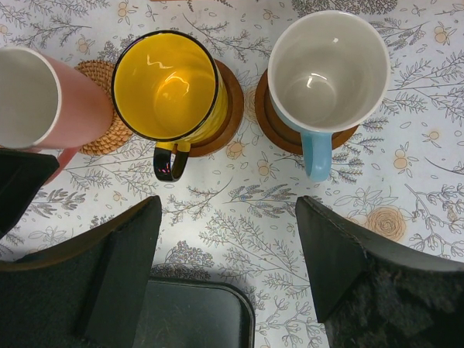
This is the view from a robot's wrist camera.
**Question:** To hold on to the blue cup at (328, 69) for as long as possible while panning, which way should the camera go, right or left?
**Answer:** Right.

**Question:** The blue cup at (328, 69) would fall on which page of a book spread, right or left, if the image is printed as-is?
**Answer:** Right.

